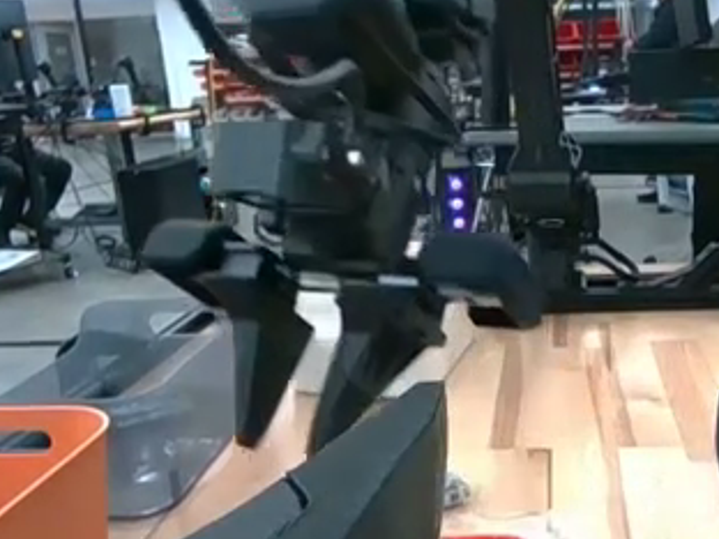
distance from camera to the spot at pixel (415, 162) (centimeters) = 32.6
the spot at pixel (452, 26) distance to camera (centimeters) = 33.7
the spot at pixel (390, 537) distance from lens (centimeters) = 7.6
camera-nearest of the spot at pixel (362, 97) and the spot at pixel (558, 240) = spot at pixel (362, 97)
